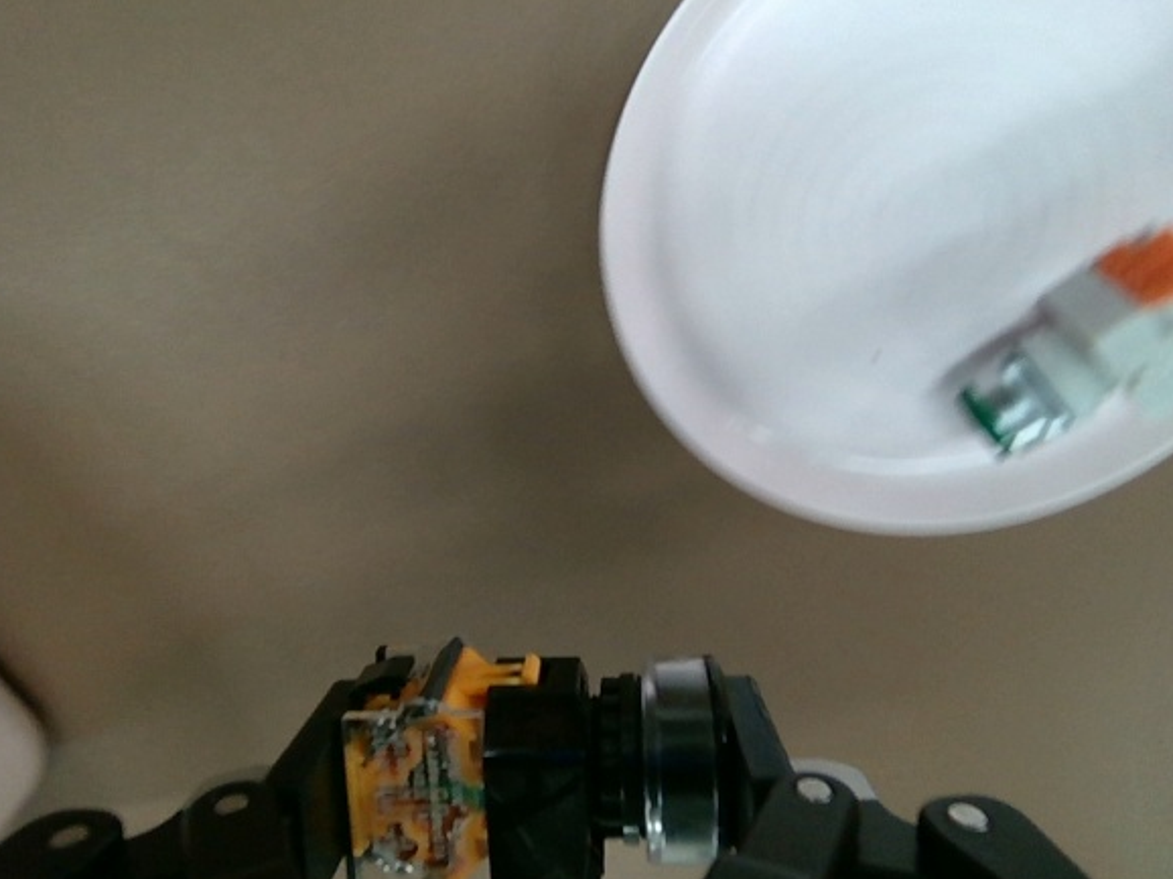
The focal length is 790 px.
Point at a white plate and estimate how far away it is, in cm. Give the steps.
Location: (885, 128)
Opposite edges: (603, 232), (1133, 232)
Apparent size = 1133 - 603 = 530 px
Real size: about 14.5 cm
Distance = focal length * real size / apparent size = 790 * 14.5 / 530 = 21.6 cm
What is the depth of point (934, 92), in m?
0.204
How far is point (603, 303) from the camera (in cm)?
25.0
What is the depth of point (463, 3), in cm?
21.6
